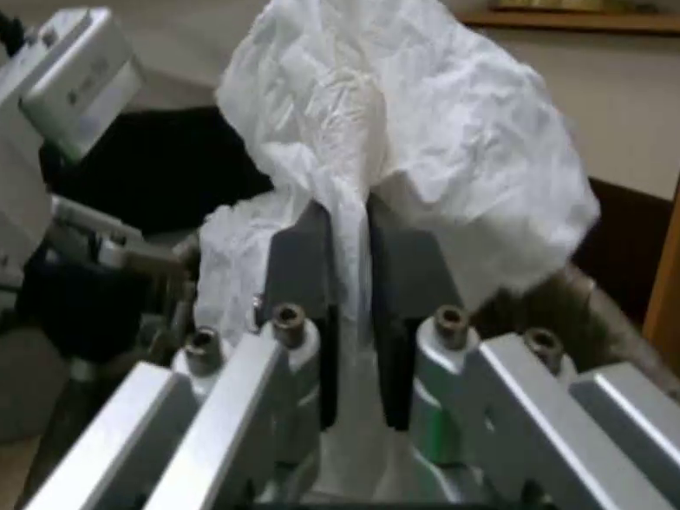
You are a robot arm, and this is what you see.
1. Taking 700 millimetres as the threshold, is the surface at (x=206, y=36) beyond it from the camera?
no
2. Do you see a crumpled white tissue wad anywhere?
yes
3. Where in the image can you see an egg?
not found
